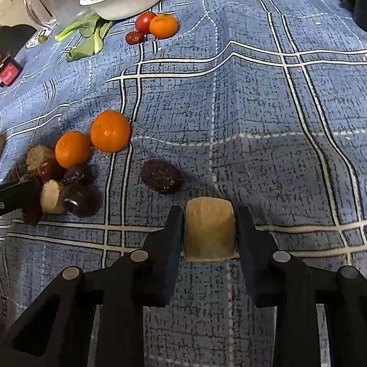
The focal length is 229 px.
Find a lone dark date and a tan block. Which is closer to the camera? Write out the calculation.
Lone dark date: pixel (161, 176), depth ≈ 14.1 cm
Tan block: pixel (209, 228), depth ≈ 10.5 cm
Comparison: 10.5 < 14.1
Closer: tan block
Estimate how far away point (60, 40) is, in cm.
34.9
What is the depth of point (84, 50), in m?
0.272
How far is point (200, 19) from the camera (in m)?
0.221
